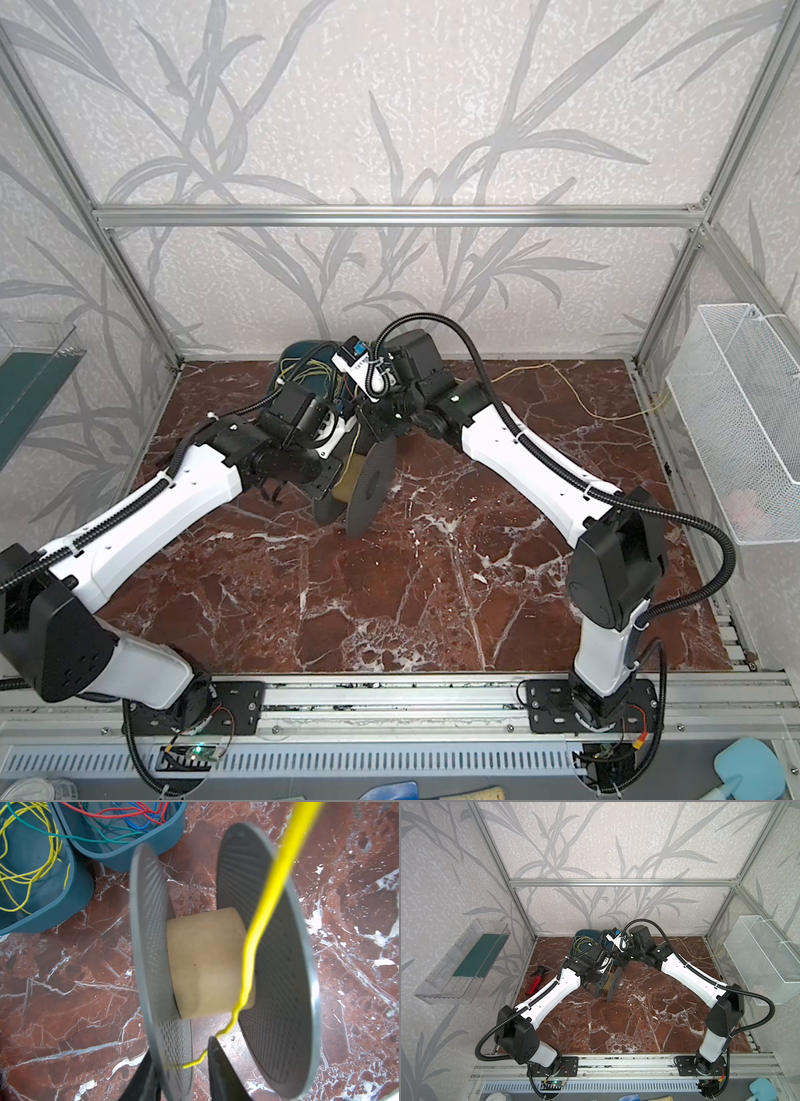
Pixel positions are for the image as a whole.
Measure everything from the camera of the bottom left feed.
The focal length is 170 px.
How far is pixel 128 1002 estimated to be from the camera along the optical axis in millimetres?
261

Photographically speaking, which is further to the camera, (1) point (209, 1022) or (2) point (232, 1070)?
(1) point (209, 1022)

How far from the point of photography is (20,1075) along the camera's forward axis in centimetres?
25.4

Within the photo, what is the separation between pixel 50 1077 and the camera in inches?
10.06

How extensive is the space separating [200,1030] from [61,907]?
25.7 cm

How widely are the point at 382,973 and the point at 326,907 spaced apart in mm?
120

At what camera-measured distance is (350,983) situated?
269 mm

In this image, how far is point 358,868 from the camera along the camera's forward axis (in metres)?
0.273

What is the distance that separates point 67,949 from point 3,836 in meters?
0.206

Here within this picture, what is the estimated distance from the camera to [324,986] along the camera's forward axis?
268mm

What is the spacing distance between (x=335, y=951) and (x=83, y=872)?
38.0 centimetres

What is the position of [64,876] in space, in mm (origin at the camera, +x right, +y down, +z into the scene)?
(-221, -115, 256)

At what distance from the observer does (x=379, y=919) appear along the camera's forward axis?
272 millimetres

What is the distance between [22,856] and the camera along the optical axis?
256 mm

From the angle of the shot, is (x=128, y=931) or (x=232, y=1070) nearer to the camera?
(x=232, y=1070)

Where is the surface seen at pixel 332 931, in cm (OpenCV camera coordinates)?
(19.9, -2.8, 27.0)
